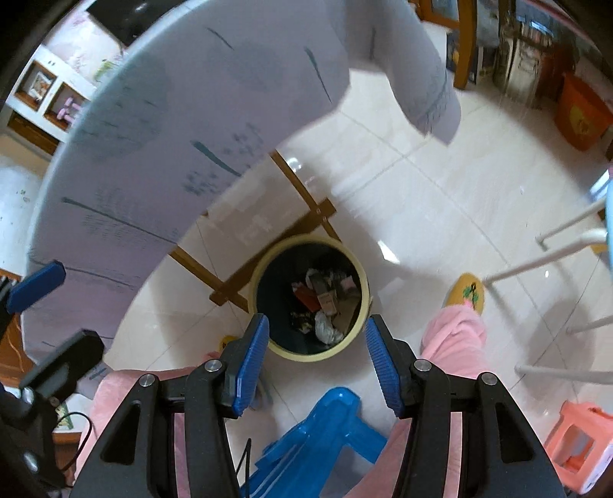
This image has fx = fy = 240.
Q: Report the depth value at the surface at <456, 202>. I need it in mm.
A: 667 mm.
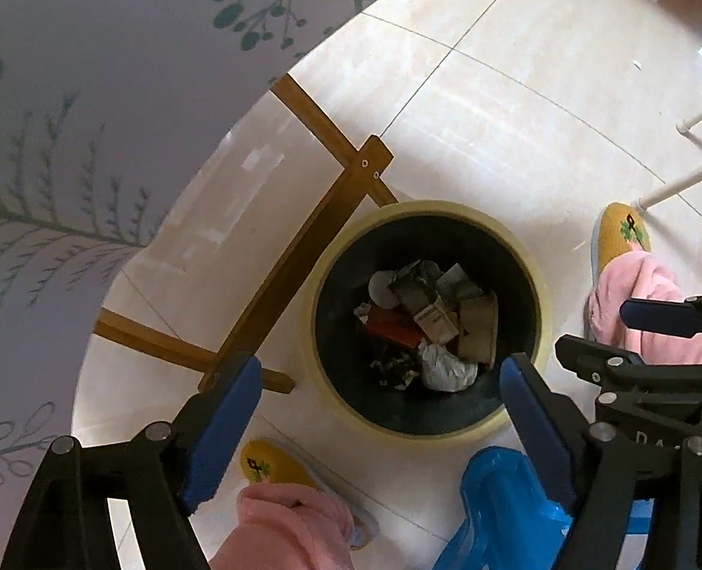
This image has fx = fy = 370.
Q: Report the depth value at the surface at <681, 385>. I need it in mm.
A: 82 mm.
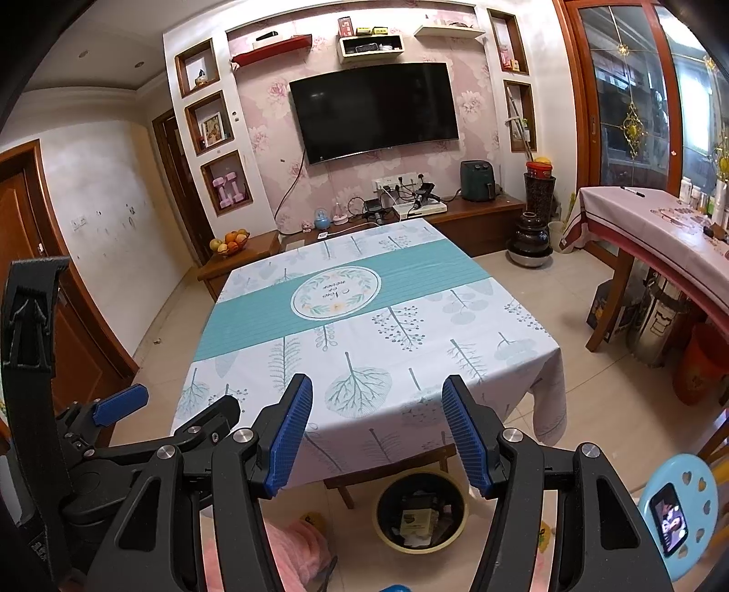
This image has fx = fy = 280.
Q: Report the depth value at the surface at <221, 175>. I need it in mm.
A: 1563 mm.
